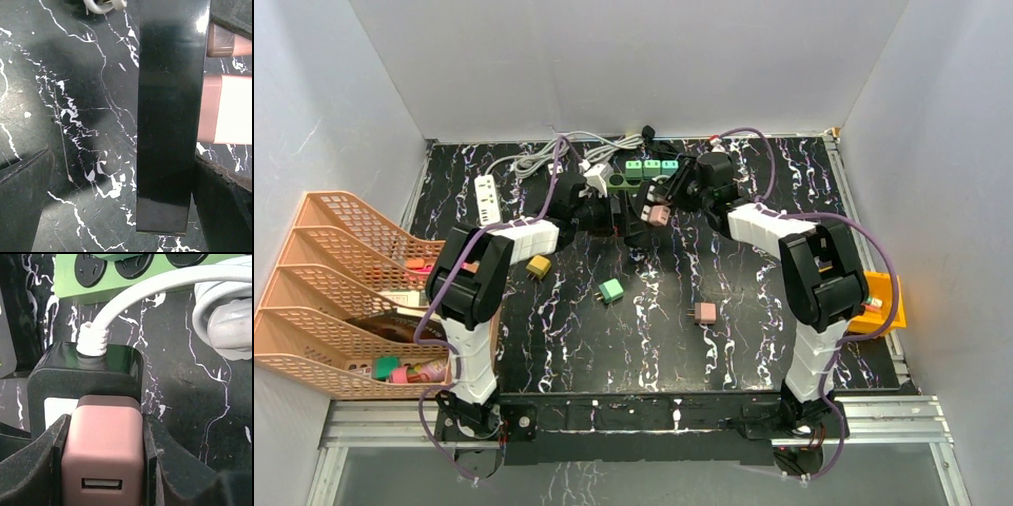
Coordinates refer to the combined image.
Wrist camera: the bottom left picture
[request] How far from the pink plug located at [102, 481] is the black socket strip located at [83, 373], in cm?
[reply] About 5 cm
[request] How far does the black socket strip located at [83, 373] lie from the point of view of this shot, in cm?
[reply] About 15 cm
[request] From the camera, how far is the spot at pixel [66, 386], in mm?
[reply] About 148 mm
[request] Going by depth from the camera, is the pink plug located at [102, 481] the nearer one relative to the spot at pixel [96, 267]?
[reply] Yes
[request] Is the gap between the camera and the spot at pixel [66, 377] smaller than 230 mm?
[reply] Yes
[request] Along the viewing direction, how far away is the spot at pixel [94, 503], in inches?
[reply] About 4 in
